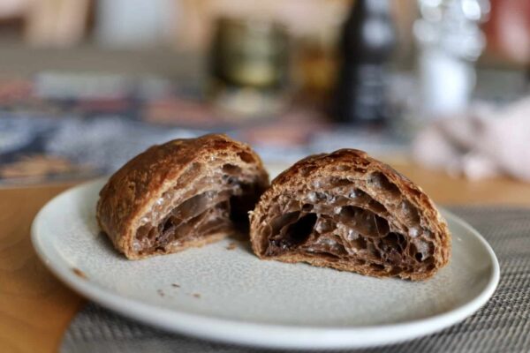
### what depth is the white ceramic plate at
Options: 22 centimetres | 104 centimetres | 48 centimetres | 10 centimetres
48 centimetres

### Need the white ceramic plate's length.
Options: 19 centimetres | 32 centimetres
19 centimetres

